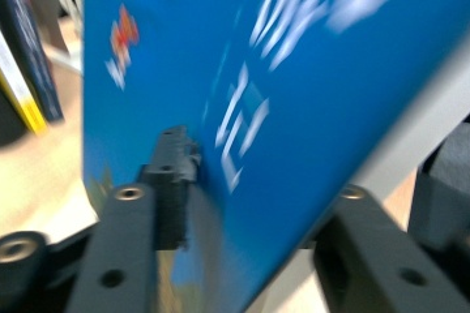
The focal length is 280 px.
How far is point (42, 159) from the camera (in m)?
0.27
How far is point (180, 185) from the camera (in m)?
0.08
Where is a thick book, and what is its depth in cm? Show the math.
Pixel: (21, 29)
Opposite edges: (18, 63), (43, 53)
Apparent size = √((43 − 18)² + (63 − 53)²) = 27 px
Real size ≈ 2.4 cm
Depth = focal length × real size / apparent size = 280 × 2.4 / 27 = 24.9 cm
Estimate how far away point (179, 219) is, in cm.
8.3
